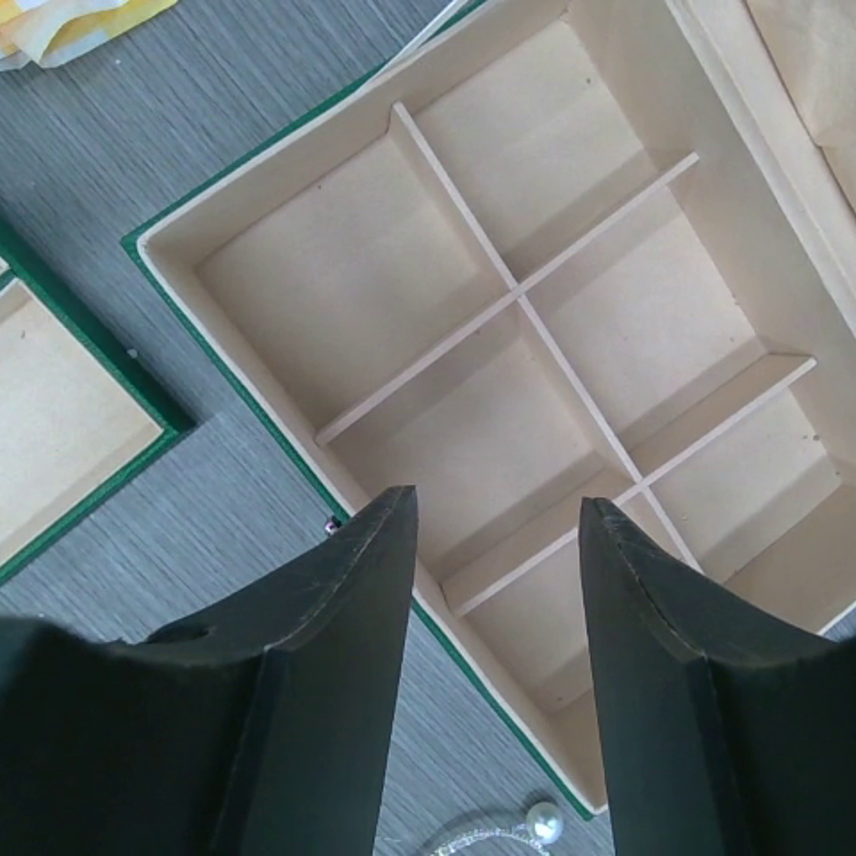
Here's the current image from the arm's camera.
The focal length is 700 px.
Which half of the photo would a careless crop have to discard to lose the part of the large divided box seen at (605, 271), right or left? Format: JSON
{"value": "right"}
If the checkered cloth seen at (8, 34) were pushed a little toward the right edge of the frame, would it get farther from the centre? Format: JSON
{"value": "no"}
